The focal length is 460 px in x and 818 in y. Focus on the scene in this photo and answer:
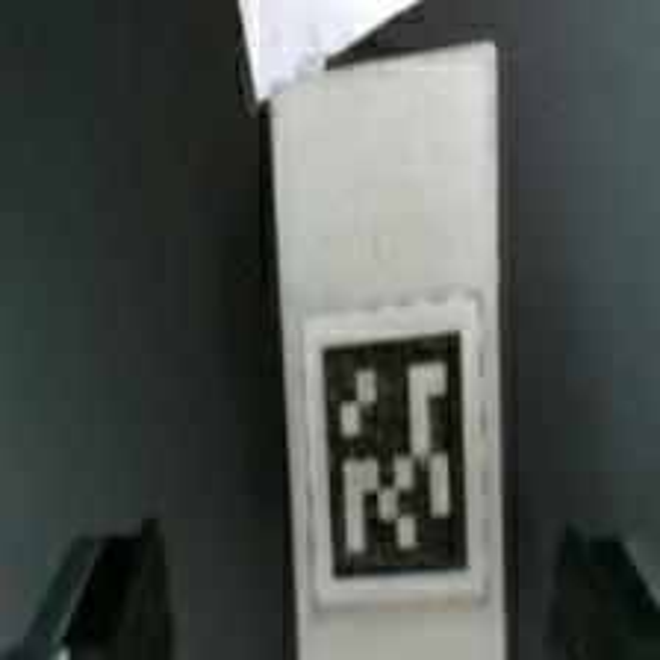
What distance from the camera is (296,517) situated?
0.069m

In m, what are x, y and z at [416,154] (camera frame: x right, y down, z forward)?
(0.011, -0.013, 0.063)

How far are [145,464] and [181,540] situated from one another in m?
0.012

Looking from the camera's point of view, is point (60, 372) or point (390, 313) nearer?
point (390, 313)

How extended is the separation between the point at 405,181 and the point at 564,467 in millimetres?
56

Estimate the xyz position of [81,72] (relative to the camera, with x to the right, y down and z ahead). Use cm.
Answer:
(-5.2, -2.9, 9.5)

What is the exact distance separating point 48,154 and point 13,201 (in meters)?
0.010

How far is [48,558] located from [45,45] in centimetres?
6.3

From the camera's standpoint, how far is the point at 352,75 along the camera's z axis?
6.3cm

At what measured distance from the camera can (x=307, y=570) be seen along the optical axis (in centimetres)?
7.0

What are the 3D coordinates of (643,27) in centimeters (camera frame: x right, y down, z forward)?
(5.8, -3.1, 8.7)

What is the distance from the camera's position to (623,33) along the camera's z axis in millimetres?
88

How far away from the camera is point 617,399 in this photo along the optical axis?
0.093 meters

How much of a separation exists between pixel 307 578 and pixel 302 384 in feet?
0.055

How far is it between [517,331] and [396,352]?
0.039m

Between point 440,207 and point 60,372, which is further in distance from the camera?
point 60,372

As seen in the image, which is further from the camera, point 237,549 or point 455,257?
point 237,549

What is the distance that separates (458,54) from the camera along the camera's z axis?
0.062m

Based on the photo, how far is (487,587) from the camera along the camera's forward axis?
68 millimetres

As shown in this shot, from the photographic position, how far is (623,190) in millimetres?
90

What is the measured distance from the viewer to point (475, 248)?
6.4 centimetres
